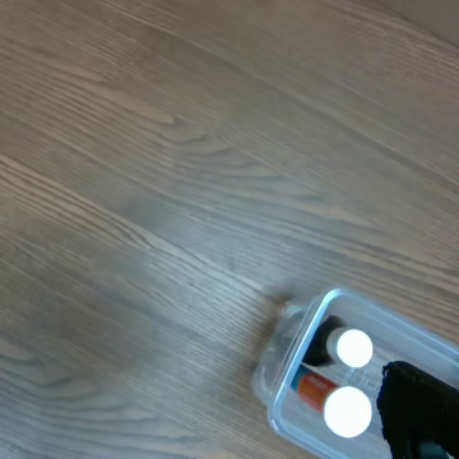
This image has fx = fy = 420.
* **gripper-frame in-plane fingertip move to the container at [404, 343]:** right 243 mm, down 235 mm
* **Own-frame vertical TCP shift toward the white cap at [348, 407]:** down
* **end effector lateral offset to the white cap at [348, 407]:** right 119 mm
